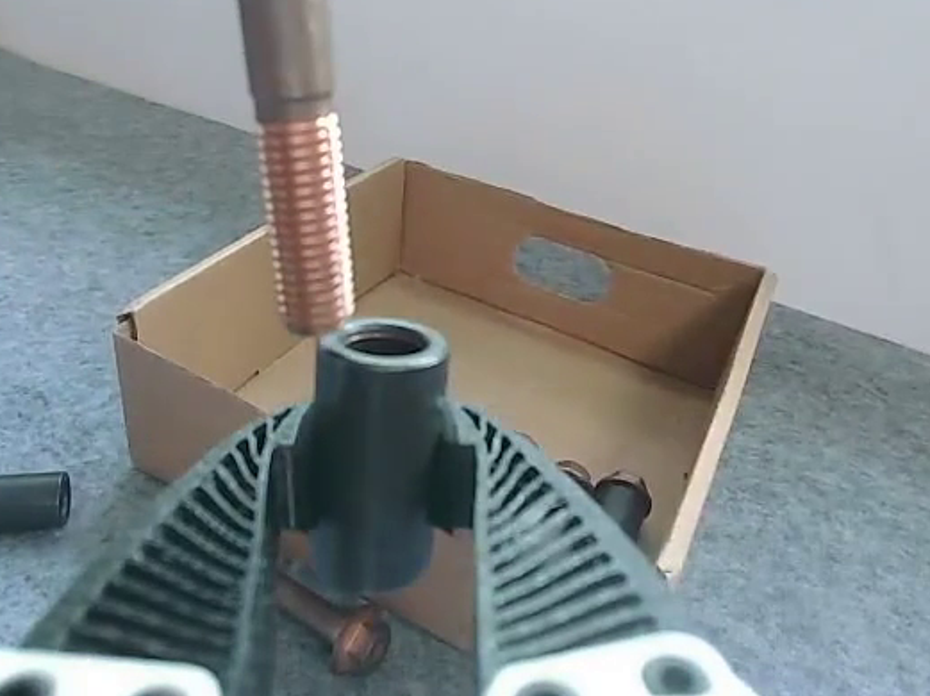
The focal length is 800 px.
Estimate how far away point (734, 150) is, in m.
0.435
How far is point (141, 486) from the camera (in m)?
0.286
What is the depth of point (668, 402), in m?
0.358
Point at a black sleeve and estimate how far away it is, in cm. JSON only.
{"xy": [373, 382], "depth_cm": 10.6}
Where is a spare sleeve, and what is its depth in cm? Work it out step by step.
Location: (6, 504)
Endpoints: (5, 476), (9, 534)
Apparent size = √((9 − 5)² + (534 − 476)²) = 58 px
True size ≈ 1.9 cm
Depth = focal length × true size / apparent size = 800 × 1.9 / 58 = 26.2 cm
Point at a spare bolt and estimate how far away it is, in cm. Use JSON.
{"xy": [336, 623], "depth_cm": 23.6}
